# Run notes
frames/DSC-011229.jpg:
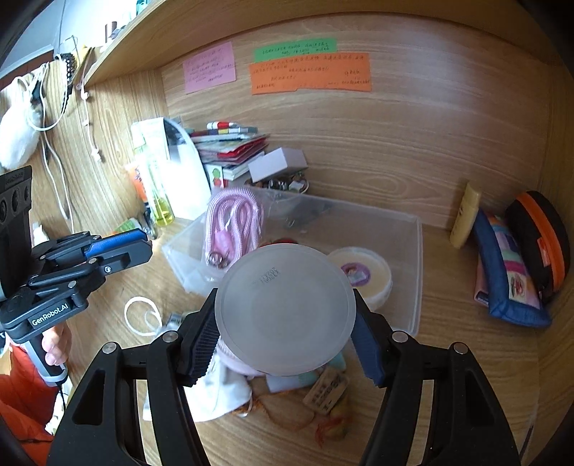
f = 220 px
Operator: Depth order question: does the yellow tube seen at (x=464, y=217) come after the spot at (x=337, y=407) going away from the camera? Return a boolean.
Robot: true
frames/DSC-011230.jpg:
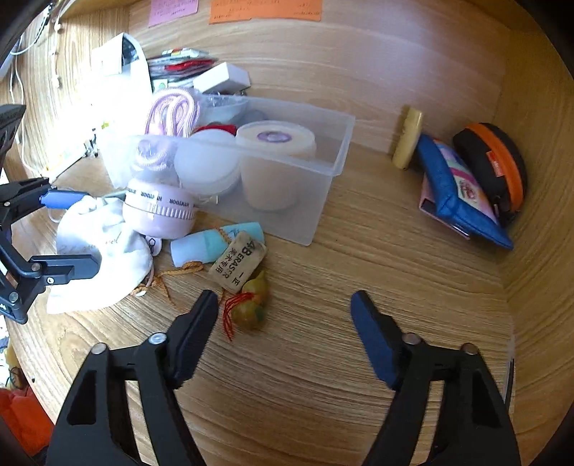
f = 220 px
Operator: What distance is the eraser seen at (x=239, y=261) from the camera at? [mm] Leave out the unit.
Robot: 147
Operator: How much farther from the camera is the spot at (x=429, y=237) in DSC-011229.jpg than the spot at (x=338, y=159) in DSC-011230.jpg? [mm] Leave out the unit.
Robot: 172
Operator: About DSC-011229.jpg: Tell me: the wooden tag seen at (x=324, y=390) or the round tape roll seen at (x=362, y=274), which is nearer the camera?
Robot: wooden tag
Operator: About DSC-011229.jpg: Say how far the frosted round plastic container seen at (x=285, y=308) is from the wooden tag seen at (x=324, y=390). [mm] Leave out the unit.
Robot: 116
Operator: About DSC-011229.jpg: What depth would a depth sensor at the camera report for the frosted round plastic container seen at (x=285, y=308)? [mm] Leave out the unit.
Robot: 95
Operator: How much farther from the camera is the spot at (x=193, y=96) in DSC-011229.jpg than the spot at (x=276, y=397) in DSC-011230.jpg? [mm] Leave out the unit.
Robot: 292
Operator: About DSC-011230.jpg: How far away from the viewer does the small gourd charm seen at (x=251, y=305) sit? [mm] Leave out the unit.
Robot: 125
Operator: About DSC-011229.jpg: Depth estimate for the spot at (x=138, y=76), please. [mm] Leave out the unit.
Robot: 325
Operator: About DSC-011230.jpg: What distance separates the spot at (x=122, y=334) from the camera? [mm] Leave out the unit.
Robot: 112
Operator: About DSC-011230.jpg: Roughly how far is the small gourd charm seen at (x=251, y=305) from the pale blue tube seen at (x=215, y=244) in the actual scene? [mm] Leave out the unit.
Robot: 57
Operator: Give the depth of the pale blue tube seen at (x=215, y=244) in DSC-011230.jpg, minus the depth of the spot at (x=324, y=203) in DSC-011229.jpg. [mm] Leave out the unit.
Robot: -124
